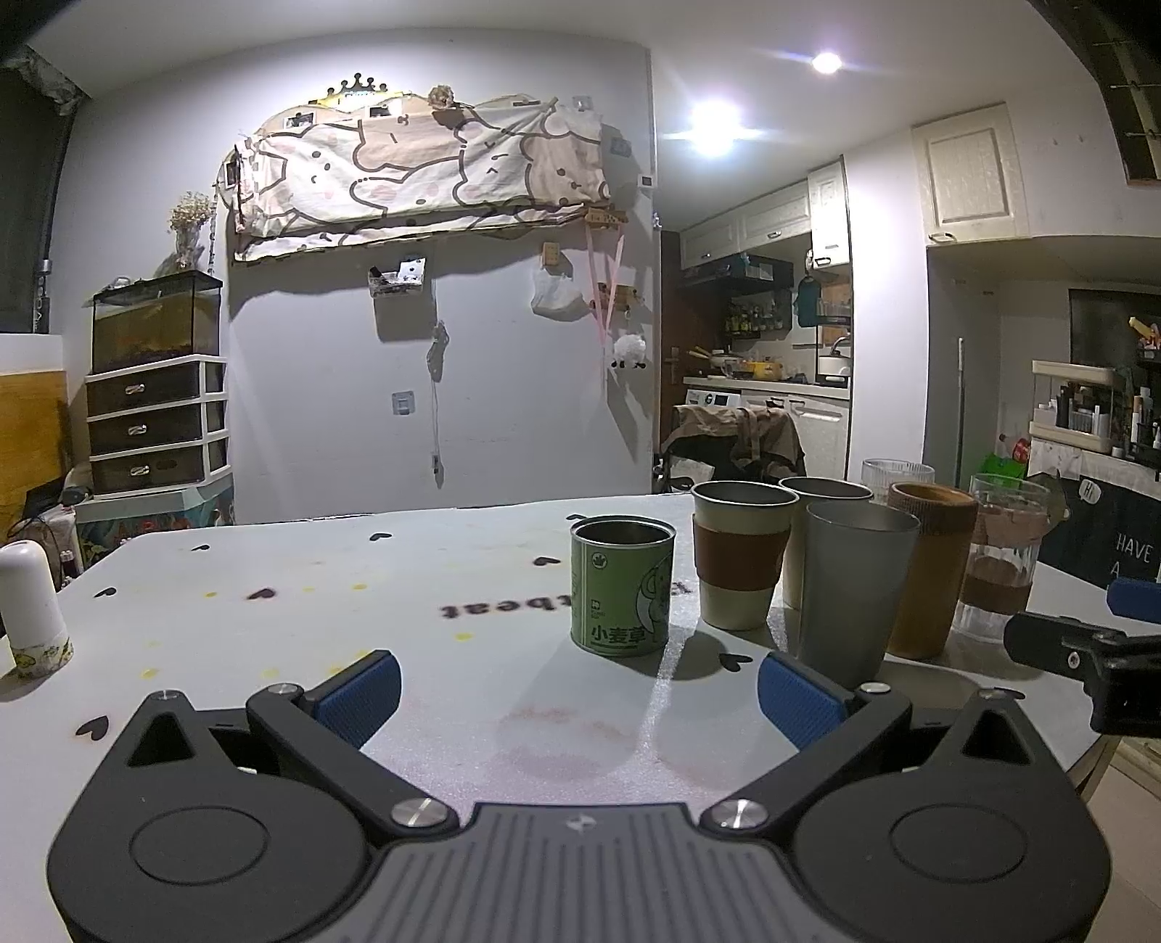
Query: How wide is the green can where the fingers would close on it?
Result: ~6.6 centimeters.
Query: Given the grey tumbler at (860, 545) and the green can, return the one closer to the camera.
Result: The grey tumbler.
